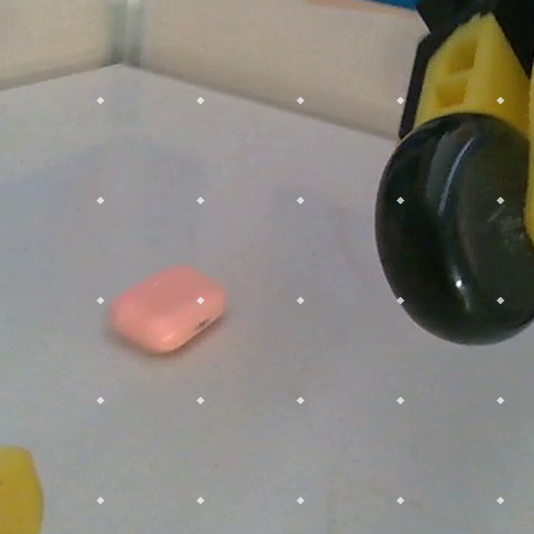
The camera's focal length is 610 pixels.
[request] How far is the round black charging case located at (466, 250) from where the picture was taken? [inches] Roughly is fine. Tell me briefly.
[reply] Close to 5 inches.
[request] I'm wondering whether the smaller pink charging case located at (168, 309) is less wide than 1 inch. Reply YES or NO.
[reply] NO
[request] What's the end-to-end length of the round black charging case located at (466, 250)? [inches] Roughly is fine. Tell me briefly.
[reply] It comes to about 2 inches.
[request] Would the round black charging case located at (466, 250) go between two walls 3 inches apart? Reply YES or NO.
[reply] YES
